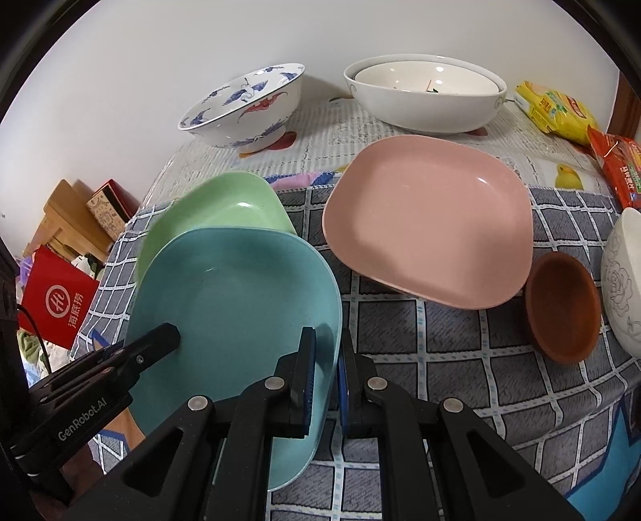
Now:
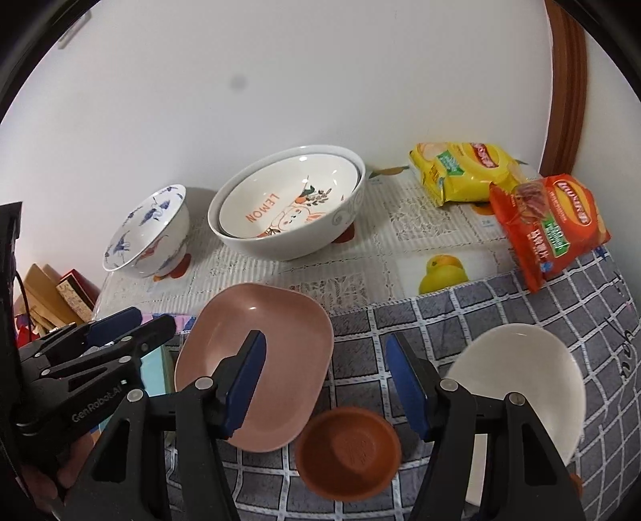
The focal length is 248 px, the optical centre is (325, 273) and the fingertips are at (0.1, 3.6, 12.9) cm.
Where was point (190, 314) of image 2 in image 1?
[319, 172]
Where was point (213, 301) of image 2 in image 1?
[368, 150]
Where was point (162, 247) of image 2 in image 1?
[277, 104]
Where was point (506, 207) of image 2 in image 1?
[602, 145]
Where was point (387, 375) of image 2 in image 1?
[556, 244]
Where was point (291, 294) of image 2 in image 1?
[468, 150]
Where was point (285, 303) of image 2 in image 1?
[461, 158]
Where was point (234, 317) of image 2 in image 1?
[396, 167]
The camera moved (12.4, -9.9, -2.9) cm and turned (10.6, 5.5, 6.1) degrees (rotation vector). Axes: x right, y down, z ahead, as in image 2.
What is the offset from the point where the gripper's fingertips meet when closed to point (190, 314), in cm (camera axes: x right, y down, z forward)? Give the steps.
Match in image 1: (319, 172)
Lens distortion: too large to triangulate
Estimated depth ≈ 27.0 cm
Right of the camera ≈ -16.6 cm
Down from the camera ≈ 5.1 cm
From the fingertips = (right, down, depth) - fingertips = (-16.6, 5.1, 27.0) - (0.1, 3.6, 12.9) = (-16.7, 1.5, 14.1) cm
Between the fingers? no
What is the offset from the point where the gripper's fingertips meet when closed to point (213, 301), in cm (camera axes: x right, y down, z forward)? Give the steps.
Match in image 1: (368, 150)
Lens distortion: too large to triangulate
Estimated depth ≈ 23.2 cm
Right of the camera ≈ -11.4 cm
Down from the camera ≈ 2.9 cm
From the fingertips = (right, down, depth) - fingertips = (-11.4, 2.9, 23.2) - (0.1, 3.6, 12.9) = (-11.5, -0.7, 10.3) cm
Between the fingers? no
